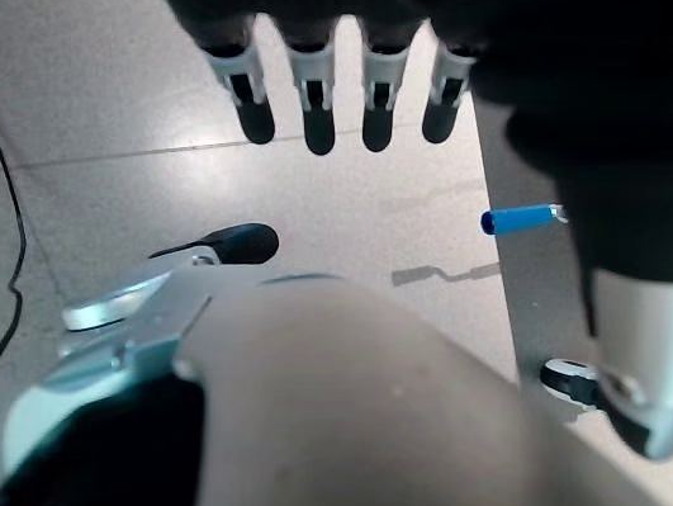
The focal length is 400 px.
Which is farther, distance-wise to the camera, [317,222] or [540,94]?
[317,222]

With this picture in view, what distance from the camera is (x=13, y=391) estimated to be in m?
0.55

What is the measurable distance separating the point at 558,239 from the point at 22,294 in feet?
2.90

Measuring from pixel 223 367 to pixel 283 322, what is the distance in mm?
23

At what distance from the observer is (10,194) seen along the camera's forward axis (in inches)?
21.98

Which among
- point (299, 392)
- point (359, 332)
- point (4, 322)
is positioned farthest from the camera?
point (4, 322)

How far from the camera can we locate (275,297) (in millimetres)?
127

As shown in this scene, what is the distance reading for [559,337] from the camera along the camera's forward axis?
0.76 m

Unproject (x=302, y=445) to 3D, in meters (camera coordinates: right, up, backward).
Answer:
(-0.006, -0.036, -0.073)

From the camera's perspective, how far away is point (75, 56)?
1.912 ft

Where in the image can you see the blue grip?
(520, 221)

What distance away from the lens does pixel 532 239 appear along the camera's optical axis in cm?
74.5

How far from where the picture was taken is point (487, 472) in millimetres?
70

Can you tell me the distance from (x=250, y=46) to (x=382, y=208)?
583 millimetres

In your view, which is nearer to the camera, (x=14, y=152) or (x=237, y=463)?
(x=237, y=463)

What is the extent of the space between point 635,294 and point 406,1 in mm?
77

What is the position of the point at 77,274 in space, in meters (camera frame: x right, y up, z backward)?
(-0.356, -0.031, -0.575)

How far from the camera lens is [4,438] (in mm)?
530
